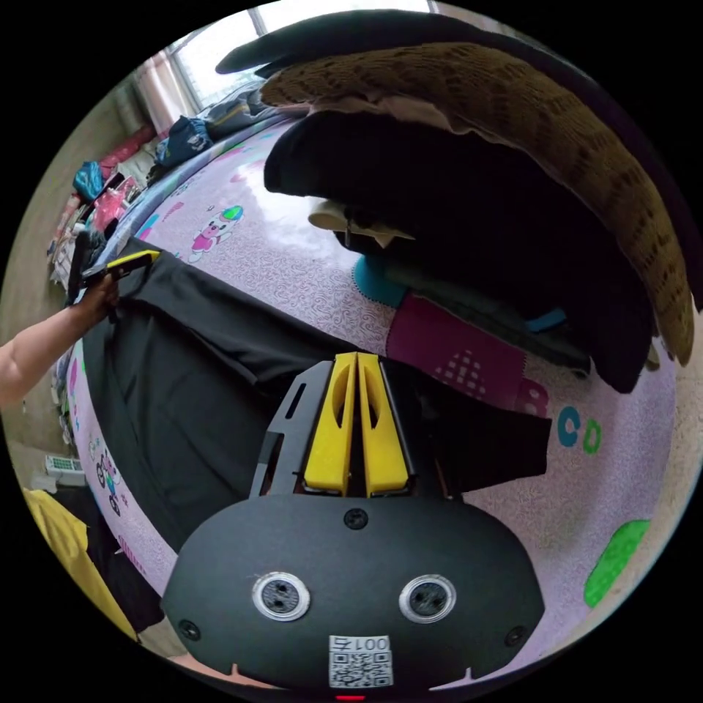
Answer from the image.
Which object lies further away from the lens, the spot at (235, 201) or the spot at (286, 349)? spot at (235, 201)
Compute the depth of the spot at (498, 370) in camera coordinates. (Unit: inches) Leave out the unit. 6.6
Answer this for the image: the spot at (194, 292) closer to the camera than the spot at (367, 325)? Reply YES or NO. NO.
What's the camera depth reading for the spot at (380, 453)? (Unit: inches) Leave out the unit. 2.6
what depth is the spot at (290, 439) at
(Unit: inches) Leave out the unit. 2.8
